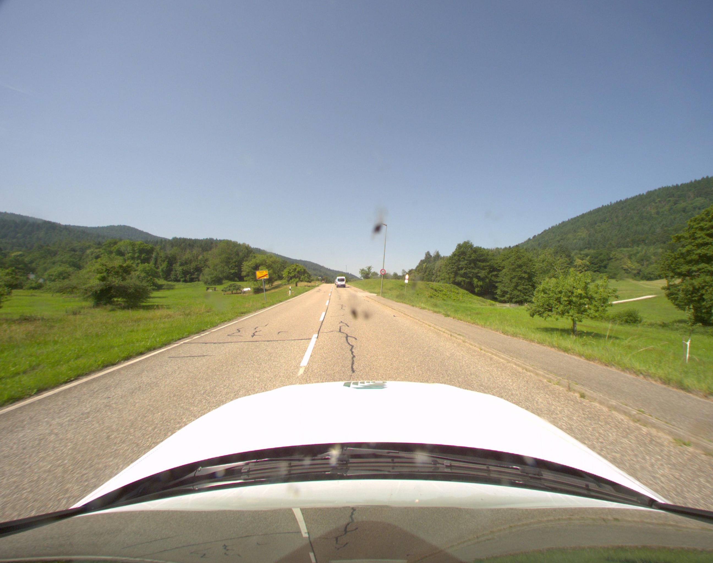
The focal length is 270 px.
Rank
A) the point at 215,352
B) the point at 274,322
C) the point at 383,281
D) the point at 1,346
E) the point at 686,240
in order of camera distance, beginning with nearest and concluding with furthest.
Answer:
the point at 215,352 → the point at 1,346 → the point at 274,322 → the point at 686,240 → the point at 383,281

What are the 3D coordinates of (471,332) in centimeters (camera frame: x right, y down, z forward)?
(313, 147, 758)

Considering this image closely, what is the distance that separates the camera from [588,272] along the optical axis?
68.5 feet

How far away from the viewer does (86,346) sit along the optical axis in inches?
260

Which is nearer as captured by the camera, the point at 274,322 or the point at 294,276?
the point at 274,322

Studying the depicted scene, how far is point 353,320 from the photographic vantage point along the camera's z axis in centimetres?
1052

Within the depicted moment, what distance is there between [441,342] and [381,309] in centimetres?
803

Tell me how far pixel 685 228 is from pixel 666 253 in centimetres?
337

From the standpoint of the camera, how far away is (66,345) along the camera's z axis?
6690 mm

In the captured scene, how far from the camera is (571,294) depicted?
20056 millimetres

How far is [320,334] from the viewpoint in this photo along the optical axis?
7954mm

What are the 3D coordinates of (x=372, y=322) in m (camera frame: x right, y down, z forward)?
(0.42, 1.57, 10.07)

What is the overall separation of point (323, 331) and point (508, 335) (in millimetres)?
5336

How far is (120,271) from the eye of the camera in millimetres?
43667

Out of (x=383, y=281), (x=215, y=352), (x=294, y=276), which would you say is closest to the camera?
(x=215, y=352)

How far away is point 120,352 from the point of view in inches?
225

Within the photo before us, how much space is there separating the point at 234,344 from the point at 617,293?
2506 centimetres

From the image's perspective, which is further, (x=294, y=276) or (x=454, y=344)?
(x=294, y=276)

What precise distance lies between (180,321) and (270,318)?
3355mm

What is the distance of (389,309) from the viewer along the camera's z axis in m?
14.6

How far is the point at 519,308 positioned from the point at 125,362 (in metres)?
60.3

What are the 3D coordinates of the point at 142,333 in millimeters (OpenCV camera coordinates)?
(-7237, 1742, 8801)

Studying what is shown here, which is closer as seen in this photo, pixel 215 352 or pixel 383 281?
pixel 215 352
